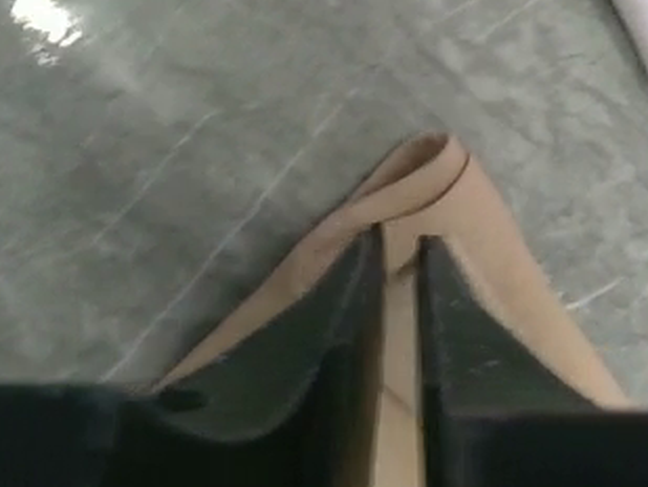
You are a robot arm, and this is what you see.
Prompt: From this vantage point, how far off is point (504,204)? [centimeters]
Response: About 22.4 centimeters.

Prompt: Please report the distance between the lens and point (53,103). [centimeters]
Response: About 17.4 centimeters.

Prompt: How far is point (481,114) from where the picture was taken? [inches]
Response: About 8.5 inches.

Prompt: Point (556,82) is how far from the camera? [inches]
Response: About 8.8 inches.

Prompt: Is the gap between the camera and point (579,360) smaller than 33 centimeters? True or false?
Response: True.

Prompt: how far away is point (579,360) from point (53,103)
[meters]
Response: About 0.161 meters.

